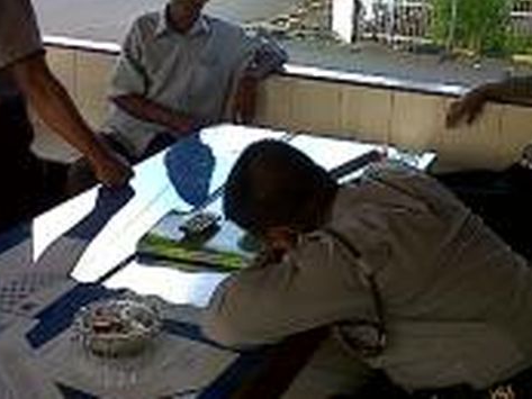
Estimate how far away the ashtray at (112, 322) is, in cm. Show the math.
Opposite edges: (72, 325), (162, 325)
Actual span: about 13.8 cm
Apparent span = 162 - 72 = 90 px
Focal length: about 960 px
Depth = focal length * actual span / apparent span = 960 * 13.8 / 90 = 147.2 cm
